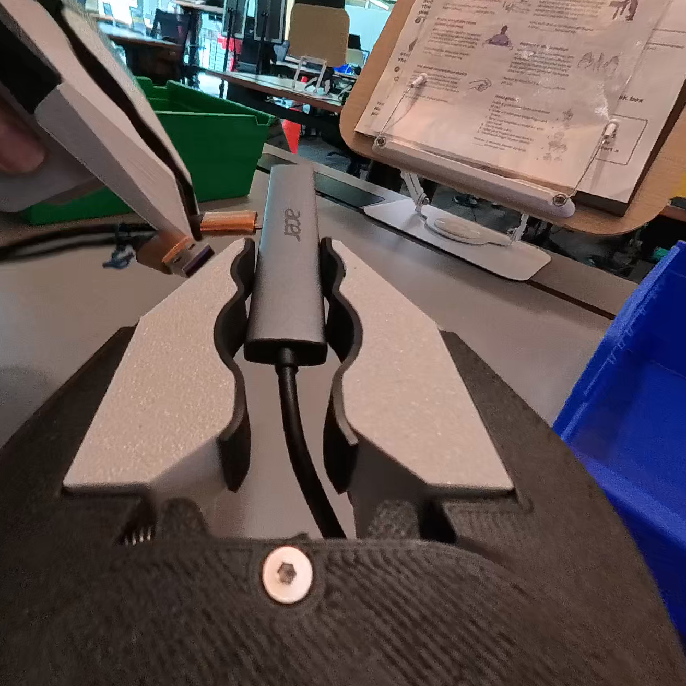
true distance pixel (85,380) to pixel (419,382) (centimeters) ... 6.4
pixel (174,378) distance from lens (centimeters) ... 7.9
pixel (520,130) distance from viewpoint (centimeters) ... 43.1
